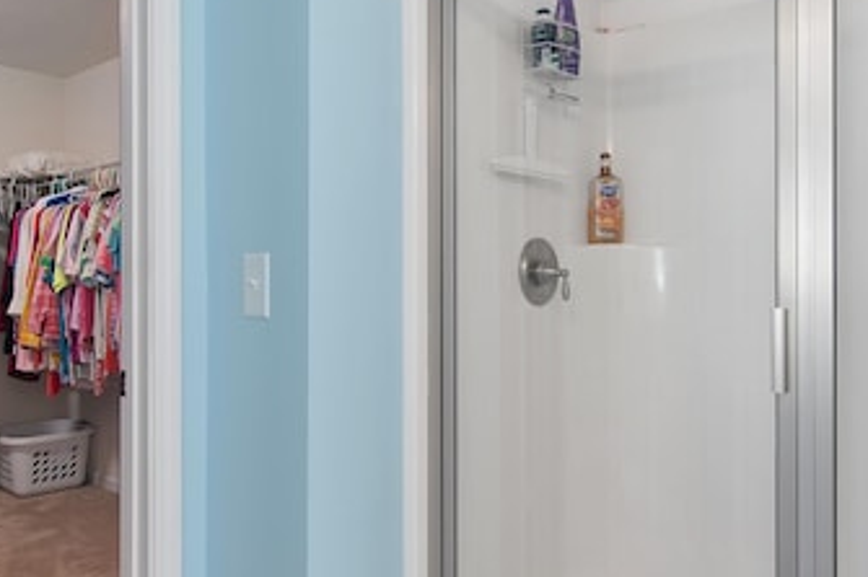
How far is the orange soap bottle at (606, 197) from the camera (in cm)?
202.9
